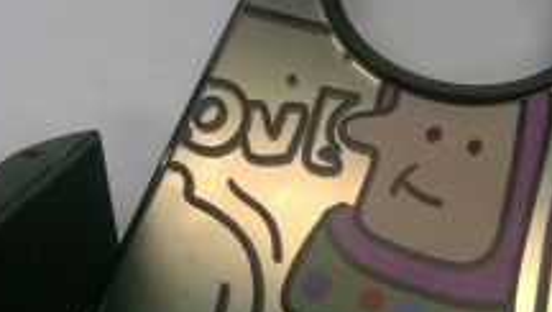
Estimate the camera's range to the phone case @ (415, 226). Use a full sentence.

The phone case @ (415, 226) has a depth from the camera of 3.3 inches.

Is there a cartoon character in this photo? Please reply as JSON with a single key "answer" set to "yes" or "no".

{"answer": "yes"}

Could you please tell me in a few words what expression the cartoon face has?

A slight smile

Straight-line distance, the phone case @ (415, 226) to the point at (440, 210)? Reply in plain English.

Straight-line distance, the phone case @ (415, 226) to the point at (440, 210): 0.2 inches.

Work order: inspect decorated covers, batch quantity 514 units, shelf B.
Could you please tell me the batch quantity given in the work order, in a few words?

514 units

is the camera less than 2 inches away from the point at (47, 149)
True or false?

False

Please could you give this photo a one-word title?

Cartoon

